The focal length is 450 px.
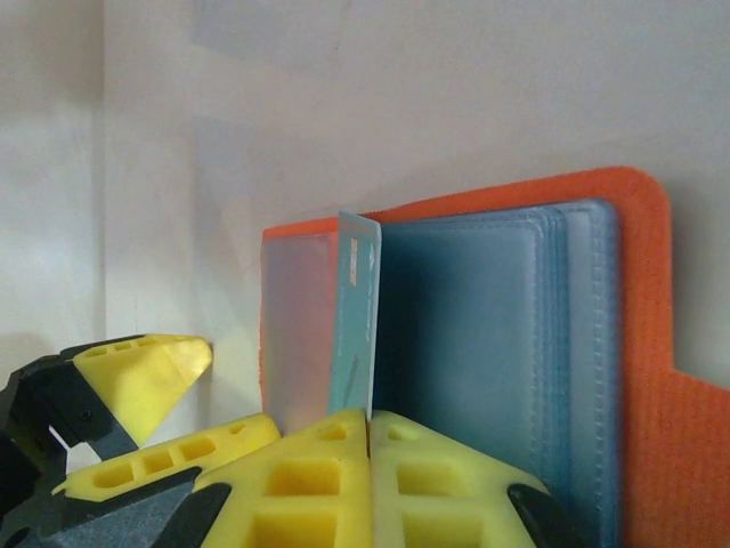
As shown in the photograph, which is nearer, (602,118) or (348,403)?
(602,118)

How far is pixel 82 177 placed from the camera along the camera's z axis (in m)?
0.597

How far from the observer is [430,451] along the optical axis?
7.4 cm

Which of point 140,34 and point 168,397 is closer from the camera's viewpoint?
point 168,397

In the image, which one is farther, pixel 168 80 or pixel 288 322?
pixel 168 80

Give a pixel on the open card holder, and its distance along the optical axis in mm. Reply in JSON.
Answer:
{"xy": [639, 263], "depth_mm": 68}

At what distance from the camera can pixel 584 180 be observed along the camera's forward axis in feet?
0.250

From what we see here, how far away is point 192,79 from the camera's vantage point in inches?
10.59

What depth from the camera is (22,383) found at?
0.200 m

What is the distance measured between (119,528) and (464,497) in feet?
0.315

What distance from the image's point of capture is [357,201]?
0.446 ft

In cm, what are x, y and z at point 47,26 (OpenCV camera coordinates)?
(-40.8, -31.9, 57.4)

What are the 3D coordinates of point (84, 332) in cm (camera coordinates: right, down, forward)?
(-37.4, 7.9, 59.9)

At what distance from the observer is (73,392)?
0.212 m

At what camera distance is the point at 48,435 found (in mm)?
196

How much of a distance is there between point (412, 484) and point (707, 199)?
6.3cm

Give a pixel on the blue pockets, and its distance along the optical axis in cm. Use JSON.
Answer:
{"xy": [479, 343], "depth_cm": 8.8}

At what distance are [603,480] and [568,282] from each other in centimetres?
3.1

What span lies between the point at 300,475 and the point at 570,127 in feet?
0.256
